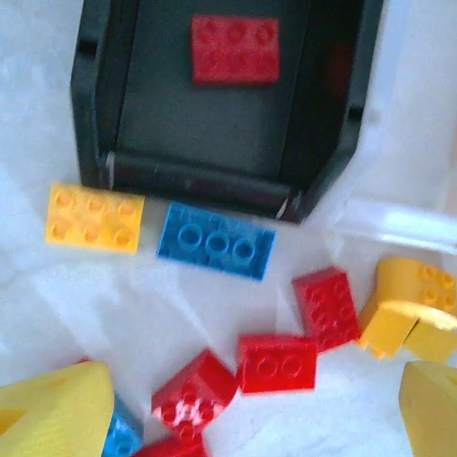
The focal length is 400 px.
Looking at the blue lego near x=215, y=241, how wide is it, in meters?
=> About 0.032 m.
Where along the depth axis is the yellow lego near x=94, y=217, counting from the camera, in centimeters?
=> About 21.2 cm.
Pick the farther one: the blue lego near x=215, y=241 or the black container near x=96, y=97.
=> The blue lego.
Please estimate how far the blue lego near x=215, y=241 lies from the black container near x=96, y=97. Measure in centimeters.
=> About 10.2 cm.
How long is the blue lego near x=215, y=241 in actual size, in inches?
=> About 2.5 in.
